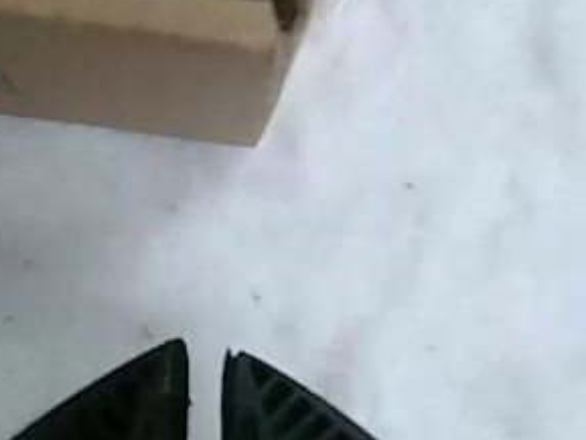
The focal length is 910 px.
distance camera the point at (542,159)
approximately 17.3 centimetres
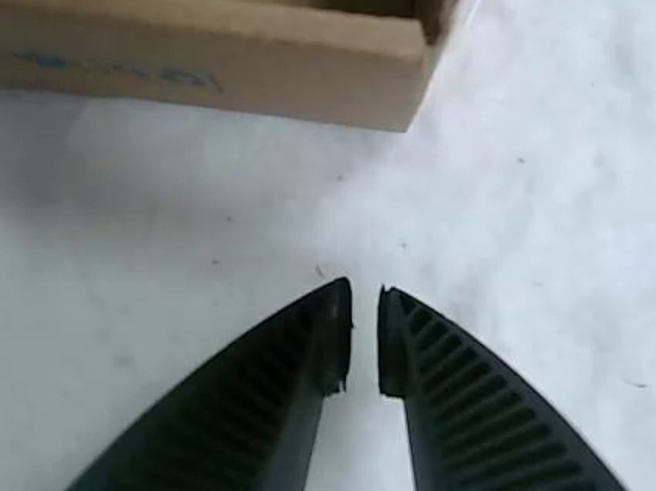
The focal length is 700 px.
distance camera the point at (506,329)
approximately 15.8 centimetres
